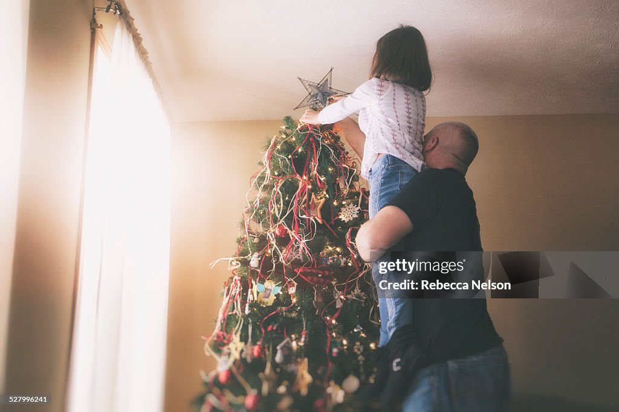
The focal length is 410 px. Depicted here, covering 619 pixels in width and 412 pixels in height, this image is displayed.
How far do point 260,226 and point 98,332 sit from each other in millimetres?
663

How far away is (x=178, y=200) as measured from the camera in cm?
208

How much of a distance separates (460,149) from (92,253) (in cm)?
133

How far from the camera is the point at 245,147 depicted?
83.3 inches

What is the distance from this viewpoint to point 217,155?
6.93 ft

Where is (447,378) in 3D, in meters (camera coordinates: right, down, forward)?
(0.43, 0.54, 1.29)

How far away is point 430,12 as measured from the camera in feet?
5.30

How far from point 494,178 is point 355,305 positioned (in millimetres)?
1023

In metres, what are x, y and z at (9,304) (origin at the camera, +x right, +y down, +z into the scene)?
(-0.74, 0.24, 1.01)

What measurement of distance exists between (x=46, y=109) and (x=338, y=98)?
1.03 m

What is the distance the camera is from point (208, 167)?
2.10 metres

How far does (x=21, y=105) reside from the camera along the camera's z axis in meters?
1.04

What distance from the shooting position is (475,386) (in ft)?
4.29

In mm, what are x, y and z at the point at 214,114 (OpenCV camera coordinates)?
(-483, -468, 2105)

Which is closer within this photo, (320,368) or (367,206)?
(320,368)

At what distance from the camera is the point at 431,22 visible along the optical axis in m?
1.66

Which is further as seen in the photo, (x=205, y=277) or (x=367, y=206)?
(x=205, y=277)

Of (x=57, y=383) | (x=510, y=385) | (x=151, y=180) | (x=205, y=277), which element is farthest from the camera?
(x=205, y=277)

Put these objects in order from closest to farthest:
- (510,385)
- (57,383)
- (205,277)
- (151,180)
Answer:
(57,383), (510,385), (151,180), (205,277)

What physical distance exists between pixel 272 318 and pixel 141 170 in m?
0.77

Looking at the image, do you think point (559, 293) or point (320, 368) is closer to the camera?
point (320, 368)

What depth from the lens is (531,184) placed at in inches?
78.1

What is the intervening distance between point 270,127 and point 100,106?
860mm
